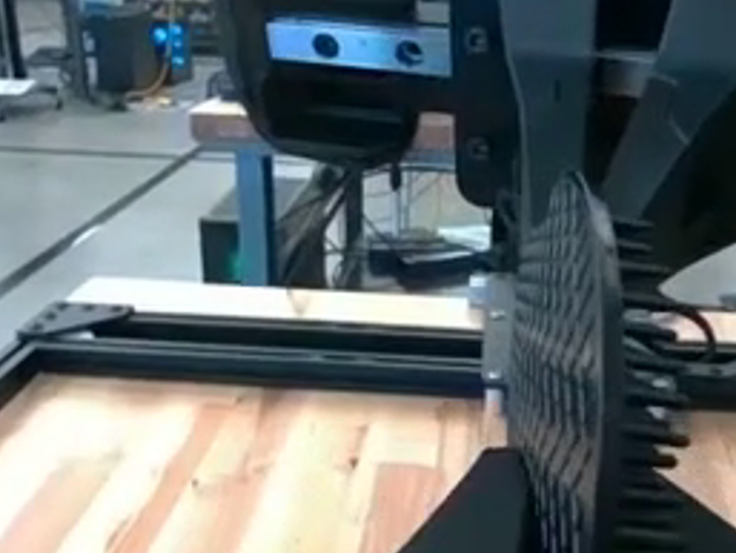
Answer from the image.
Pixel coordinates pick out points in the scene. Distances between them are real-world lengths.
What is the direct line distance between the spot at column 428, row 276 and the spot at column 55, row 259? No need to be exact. about 154 centimeters
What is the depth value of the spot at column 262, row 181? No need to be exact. about 169 centimeters
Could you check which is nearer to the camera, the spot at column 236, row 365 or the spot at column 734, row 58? the spot at column 734, row 58
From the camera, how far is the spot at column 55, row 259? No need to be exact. about 340 centimeters
